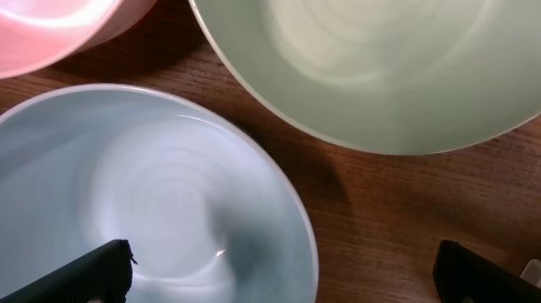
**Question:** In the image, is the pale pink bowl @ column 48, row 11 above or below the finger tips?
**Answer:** Above.

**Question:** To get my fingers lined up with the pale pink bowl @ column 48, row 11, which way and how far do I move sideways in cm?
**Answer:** 9.4 cm left.

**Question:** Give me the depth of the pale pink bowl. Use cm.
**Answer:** Approx. 12.6 cm.

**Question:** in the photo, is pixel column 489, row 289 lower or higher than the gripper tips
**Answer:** Lower.

